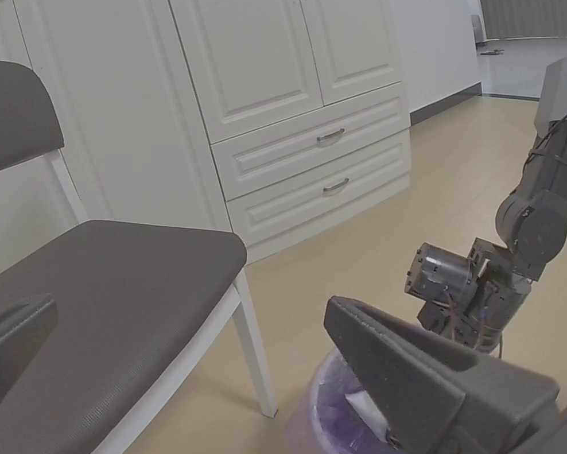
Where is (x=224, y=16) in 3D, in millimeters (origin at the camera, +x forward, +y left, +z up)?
(663, 129, 560)

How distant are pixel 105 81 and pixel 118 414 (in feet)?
2.34

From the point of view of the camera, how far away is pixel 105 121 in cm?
62.7

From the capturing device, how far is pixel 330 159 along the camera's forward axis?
3.322ft

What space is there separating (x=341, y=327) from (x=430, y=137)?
1901 millimetres

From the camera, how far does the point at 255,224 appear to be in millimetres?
982

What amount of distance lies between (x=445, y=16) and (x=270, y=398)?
2424 mm

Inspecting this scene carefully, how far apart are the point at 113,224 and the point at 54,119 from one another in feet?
0.79

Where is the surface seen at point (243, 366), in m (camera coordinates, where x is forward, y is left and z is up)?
(0.709, 0.079, -0.337)

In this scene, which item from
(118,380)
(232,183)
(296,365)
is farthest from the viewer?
(232,183)

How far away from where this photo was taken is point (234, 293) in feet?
1.30

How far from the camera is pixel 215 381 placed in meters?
0.67

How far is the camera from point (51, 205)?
63.9cm

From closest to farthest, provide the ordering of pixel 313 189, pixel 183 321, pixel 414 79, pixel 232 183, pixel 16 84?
1. pixel 183 321
2. pixel 16 84
3. pixel 232 183
4. pixel 313 189
5. pixel 414 79

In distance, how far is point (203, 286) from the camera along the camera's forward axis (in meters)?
0.31

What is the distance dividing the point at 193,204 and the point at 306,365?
521mm

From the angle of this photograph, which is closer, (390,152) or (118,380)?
(118,380)

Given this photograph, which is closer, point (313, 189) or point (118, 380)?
point (118, 380)

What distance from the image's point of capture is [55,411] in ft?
0.58

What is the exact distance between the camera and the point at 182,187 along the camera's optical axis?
0.81m

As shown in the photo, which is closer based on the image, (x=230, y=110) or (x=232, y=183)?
(x=230, y=110)

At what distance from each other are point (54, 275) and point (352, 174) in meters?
0.97

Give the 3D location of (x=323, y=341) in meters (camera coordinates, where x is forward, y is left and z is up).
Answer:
(0.751, -0.105, -0.278)
